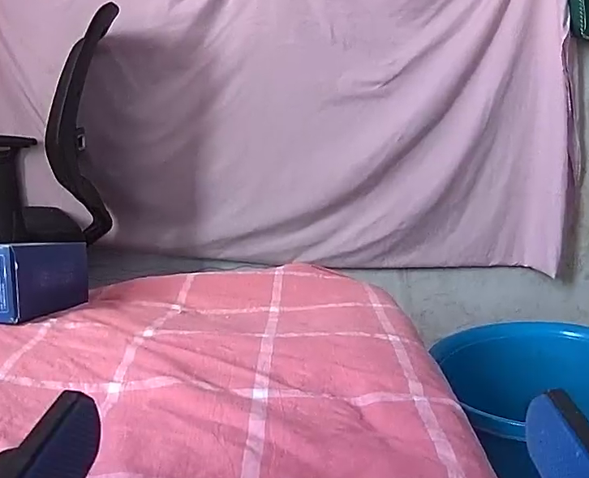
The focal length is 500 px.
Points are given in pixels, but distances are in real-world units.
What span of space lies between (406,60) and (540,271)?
0.711 meters

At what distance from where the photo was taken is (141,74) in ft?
4.087

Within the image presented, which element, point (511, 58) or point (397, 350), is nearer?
point (397, 350)

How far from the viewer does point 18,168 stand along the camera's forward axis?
50.92 inches

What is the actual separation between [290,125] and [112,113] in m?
0.487

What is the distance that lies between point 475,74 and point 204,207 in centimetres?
79.4

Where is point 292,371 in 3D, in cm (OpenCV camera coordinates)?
(-0.2, 9.2, 33.9)

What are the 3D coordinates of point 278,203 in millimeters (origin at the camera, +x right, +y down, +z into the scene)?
(-41, -91, 1280)

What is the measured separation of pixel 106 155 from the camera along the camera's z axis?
1.280 m

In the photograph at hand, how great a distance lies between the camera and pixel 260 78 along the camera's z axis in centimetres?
123.8

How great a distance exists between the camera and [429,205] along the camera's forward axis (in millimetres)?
1254

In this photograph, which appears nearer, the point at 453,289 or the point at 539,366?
the point at 539,366

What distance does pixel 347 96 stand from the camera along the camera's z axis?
123.1 cm

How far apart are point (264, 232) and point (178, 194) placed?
0.250 meters

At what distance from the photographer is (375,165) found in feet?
4.061

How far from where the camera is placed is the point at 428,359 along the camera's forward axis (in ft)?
1.236

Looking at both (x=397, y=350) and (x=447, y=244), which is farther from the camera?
(x=447, y=244)
